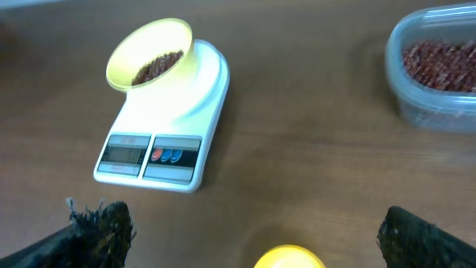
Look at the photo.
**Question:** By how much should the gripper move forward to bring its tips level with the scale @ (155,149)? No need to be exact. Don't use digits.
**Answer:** Twenty-one centimetres

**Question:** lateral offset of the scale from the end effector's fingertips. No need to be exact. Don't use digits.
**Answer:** Left thirteen centimetres

